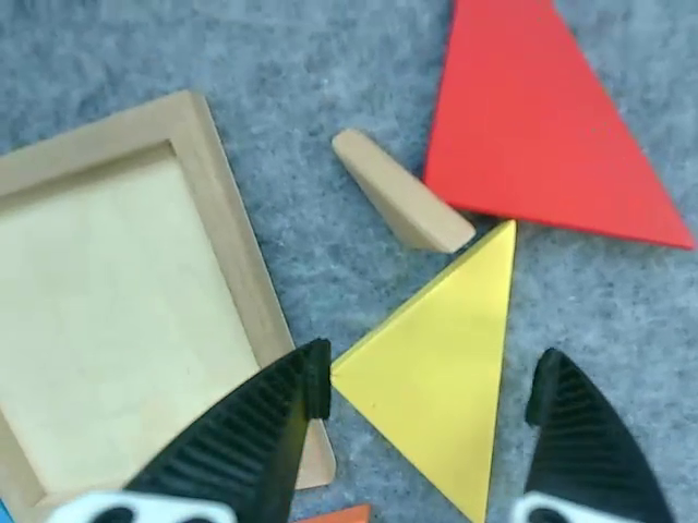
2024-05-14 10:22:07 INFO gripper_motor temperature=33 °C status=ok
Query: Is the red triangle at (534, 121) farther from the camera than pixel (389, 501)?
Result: no
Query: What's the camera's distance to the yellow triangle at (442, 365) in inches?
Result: 5.3 inches
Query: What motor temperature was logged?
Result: The logged gripper motor temperature was 33 °C.
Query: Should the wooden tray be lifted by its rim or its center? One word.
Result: Rim
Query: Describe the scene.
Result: Several flat, colored pieces, including a red and a yellow triangle, lie on a mottled grey-blue surface beside a shallow wooden tray. A small bare-wood piece sits near the triangles, and bits of orange and blue show at the bottom edge. Two black ridged gripper fingers reach in from below.
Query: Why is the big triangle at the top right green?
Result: The big triangle at the top right is red, not green.
